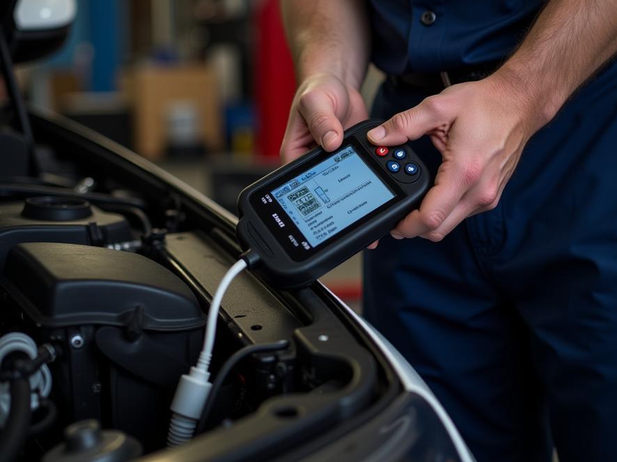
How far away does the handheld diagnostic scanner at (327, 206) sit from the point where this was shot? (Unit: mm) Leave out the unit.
1036
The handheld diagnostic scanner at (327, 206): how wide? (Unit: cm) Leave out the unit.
9.5
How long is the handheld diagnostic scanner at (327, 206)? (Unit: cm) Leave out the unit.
16.5
